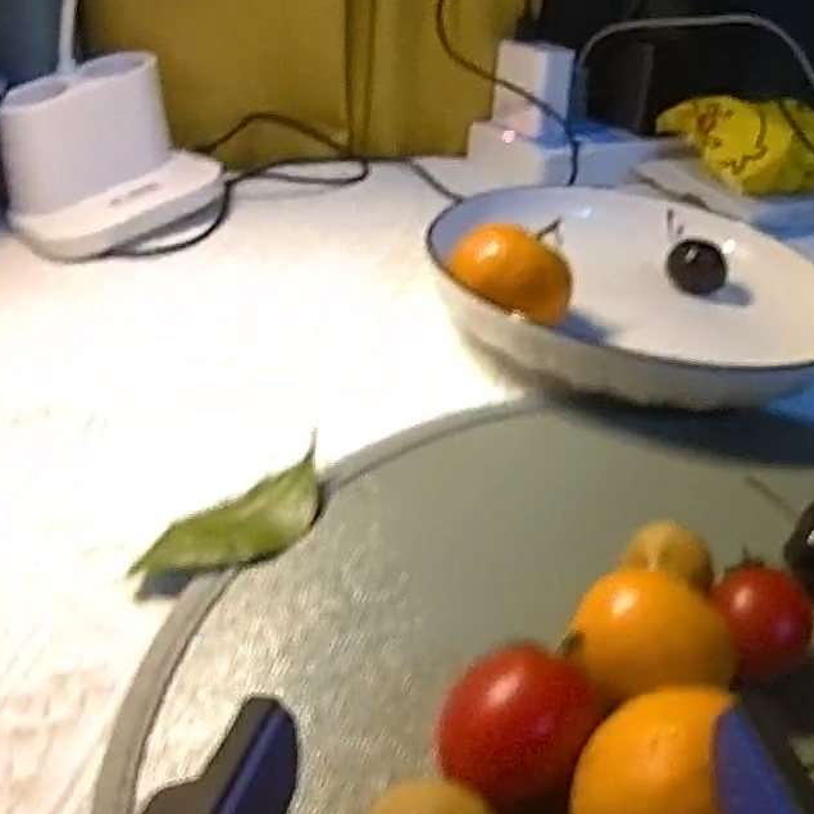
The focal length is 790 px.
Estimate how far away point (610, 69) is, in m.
0.45
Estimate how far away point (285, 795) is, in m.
0.11
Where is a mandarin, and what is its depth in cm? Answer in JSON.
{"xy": [510, 271], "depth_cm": 26.1}
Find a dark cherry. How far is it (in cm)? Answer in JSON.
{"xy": [694, 264], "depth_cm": 32.4}
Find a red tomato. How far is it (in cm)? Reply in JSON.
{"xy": [514, 740], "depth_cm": 14.0}
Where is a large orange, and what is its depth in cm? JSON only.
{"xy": [659, 799], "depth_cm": 12.1}
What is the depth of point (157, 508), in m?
0.20
